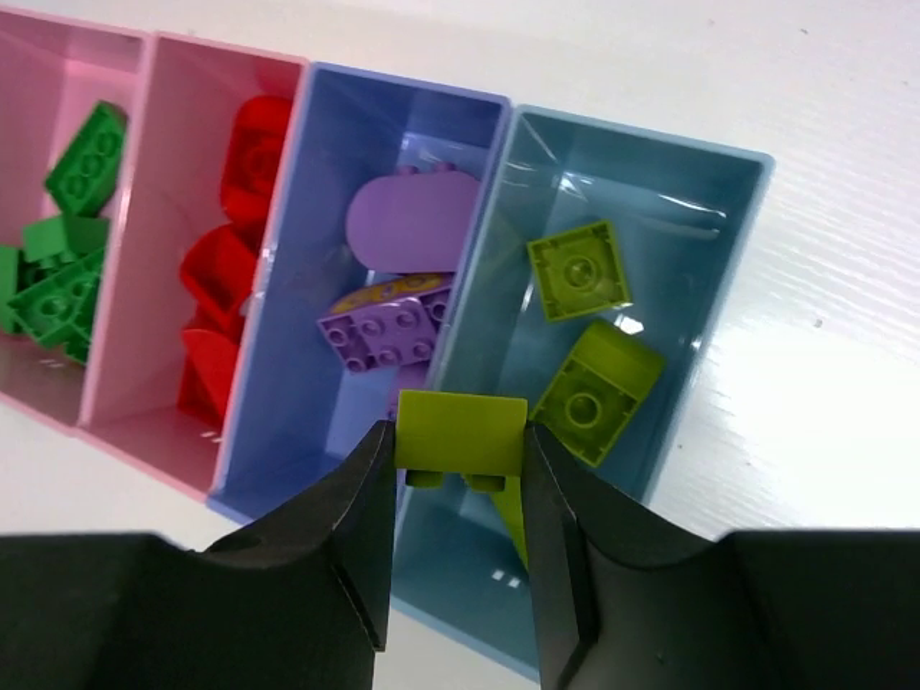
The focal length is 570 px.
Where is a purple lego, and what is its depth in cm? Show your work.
Position in the image: (384, 324)
Edge pixels: (382, 283), (395, 364)
Apparent span = sqrt((395 - 382)^2 + (364 - 283)^2) = 82 px
Real span: about 3.4 cm
Distance = focal length * real span / apparent span = 570 * 3.4 / 82 = 23.6 cm
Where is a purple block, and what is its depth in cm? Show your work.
Position in the image: (407, 223)
Edge pixels: (413, 167), (413, 272)
Apparent span = 272 - 167 = 105 px
Real span: about 4.2 cm
Distance = focal length * real span / apparent span = 570 * 4.2 / 105 = 22.8 cm
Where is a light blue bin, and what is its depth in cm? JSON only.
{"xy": [679, 197], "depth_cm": 21.6}
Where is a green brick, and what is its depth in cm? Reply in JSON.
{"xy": [81, 183], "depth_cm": 31.0}
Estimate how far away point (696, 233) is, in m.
0.216
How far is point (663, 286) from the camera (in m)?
0.221
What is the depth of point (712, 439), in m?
0.223
